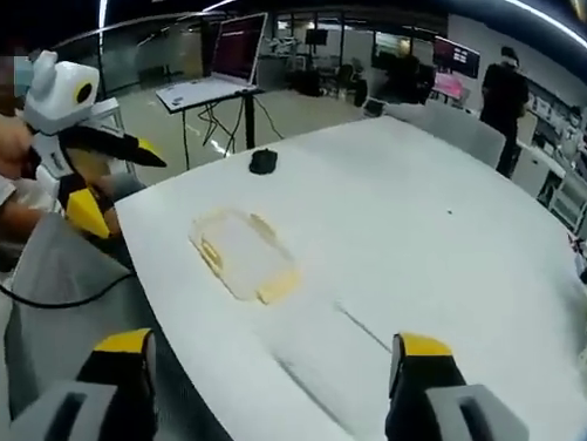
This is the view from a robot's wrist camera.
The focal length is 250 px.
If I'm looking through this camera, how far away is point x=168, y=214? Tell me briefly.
From the lens, point x=168, y=214 is about 430 mm away.
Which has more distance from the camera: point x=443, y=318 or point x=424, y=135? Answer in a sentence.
Ranking point x=424, y=135 and point x=443, y=318 by depth, the farther comes out as point x=424, y=135.
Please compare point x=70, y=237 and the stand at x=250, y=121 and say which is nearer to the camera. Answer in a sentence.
Comparing how far point x=70, y=237 and the stand at x=250, y=121 are from the camera, the nearer is point x=70, y=237.
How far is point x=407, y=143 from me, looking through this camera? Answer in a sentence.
From the viewpoint of this photo, point x=407, y=143 is 819 mm away.
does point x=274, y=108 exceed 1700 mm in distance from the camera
Yes.
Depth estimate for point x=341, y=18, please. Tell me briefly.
Point x=341, y=18 lies at roughly 3465 mm from the camera.
